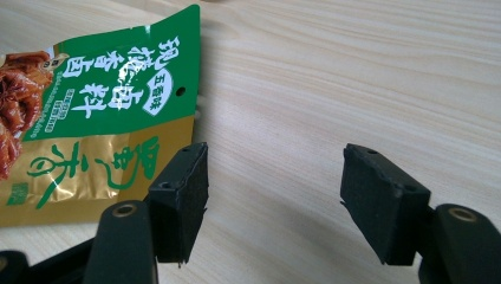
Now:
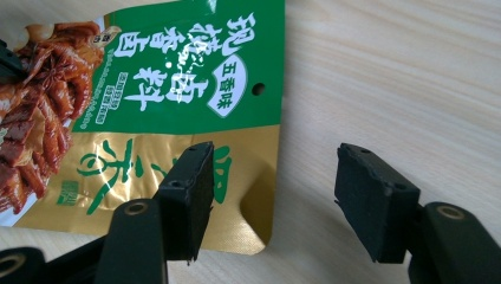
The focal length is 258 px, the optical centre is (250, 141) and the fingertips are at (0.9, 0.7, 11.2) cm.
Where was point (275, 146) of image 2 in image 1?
[190, 130]
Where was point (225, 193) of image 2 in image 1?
[153, 172]
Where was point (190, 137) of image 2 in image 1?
[128, 135]
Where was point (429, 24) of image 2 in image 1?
[309, 36]
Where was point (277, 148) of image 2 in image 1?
[191, 132]
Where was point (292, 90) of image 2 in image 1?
[210, 91]
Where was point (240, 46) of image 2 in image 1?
[168, 62]
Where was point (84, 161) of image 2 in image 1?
[34, 164]
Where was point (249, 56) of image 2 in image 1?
[175, 68]
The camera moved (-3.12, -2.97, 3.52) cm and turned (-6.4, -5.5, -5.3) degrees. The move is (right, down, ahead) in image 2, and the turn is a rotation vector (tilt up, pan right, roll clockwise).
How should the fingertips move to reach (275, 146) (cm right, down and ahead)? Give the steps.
Same point in image 1: (190, 130)
Lens distortion: small
With the camera's turn undone = (190, 130) rotated by (6.4, 5.5, 5.3) degrees = (218, 97)
Disparity in x = 218 - 275 = -57 px
Pixels from centre = 218 - 250 = -32 px
Depth = (focal length * move right - pixels from centre * move ahead) / disparity = (258 * (-3.12) - (-32) * 3.52) / (-57) = (-804.96 - (-112.64)) / (-57) = -692.32 / (-57) = 12.1 cm
Right of the camera = (x - centre x) * depth / focal length = (275 - 250) * 12.1 / 258 = 1.2 cm
Down from the camera = (y - centre y) * depth / focal length = (146 - 141) * 12.1 / 258 = 0.2 cm
From the fingertips = (right, down, depth) - fingertips = (1.2, 0.2, 12.1) - (0.9, 0.7, 11.2) = (0.3, -0.5, 0.9) cm
Would the fingertips close on that exact spot? maybe
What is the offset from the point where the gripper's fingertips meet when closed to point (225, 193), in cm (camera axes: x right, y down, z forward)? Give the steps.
Same point in image 1: (153, 172)
Lens distortion: small
With the camera's turn undone = (153, 172) rotated by (6.4, 5.5, 5.3) degrees = (180, 135)
Disparity in y = 135 - 193 = -58 px
Pixels from centre = 135 - 141 = -6 px
Depth = (focal length * move down - pixels from centre * move ahead) / disparity = (258 * (-2.97) - (-6) * 3.52) / (-58) = (-766.26 - (-21.12)) / (-58) = -745.14 / (-58) = 12.8 cm
Right of the camera = (x - centre x) * depth / focal length = (225 - 250) * 12.8 / 258 = -1.2 cm
Down from the camera = (y - centre y) * depth / focal length = (193 - 141) * 12.8 / 258 = 2.6 cm
From the fingertips = (right, down, depth) - fingertips = (-1.2, 2.6, 12.8) - (0.9, 0.7, 11.2) = (-2.1, 1.9, 1.6) cm
Would the fingertips close on that exact spot? no
